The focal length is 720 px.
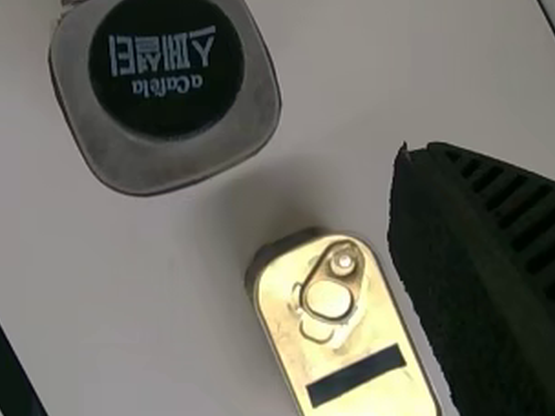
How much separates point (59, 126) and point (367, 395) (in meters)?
0.180

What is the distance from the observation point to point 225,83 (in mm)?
176

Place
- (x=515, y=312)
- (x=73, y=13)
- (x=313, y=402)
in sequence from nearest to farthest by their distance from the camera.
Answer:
1. (x=515, y=312)
2. (x=73, y=13)
3. (x=313, y=402)

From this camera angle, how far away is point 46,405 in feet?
1.112

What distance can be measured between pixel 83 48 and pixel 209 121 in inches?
1.97

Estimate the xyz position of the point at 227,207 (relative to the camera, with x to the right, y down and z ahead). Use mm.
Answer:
(-24, -1, 344)

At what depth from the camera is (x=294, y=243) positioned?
0.308 m

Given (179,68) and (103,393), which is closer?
(179,68)

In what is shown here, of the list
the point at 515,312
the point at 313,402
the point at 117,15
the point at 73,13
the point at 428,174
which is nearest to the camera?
the point at 515,312

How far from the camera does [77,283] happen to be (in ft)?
1.102

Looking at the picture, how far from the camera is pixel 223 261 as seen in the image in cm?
34.6

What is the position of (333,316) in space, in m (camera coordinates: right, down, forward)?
(0.022, 0.044, 0.310)

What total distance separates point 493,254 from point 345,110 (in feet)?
0.867

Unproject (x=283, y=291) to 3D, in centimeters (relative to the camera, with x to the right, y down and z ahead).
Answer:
(0.2, 3.4, 30.5)

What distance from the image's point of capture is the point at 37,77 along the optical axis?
32.4 centimetres

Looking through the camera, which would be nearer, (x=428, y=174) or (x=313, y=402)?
(x=428, y=174)

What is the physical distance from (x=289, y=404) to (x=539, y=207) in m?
0.278

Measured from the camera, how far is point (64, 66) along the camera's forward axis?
0.675ft

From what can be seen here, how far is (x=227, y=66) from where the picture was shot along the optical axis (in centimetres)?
17.6

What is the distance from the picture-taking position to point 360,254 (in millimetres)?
308

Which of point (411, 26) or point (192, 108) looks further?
point (411, 26)

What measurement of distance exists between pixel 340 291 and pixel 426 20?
0.458ft

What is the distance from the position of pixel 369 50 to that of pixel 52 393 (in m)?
0.222
